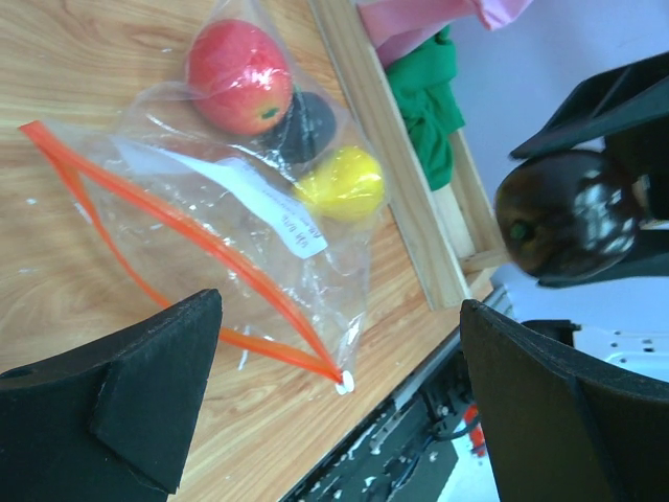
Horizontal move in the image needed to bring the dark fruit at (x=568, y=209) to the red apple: left.
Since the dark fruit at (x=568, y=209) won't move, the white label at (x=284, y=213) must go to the right in the image to meet it.
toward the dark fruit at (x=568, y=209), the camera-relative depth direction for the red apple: closer
